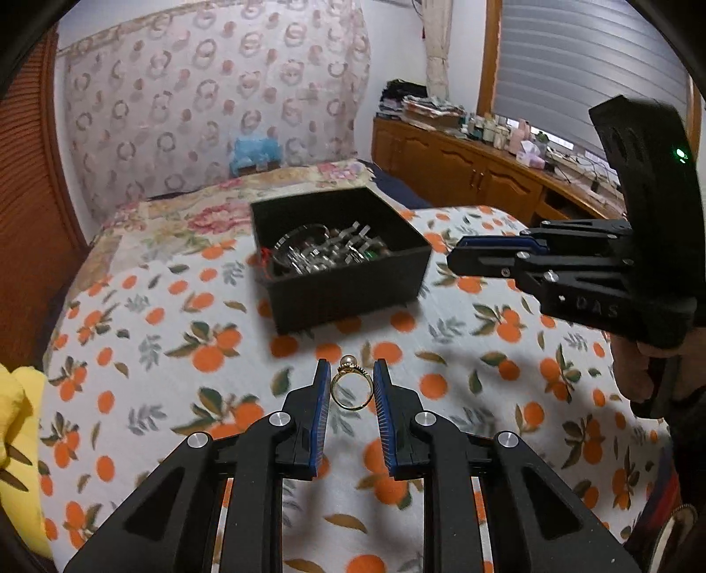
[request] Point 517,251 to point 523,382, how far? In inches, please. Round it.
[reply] 5
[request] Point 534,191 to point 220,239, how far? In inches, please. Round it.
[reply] 53
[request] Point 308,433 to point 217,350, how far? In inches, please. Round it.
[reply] 6
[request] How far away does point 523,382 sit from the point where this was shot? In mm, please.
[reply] 182
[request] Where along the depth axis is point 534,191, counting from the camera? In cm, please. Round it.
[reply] 101
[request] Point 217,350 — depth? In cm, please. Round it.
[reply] 19
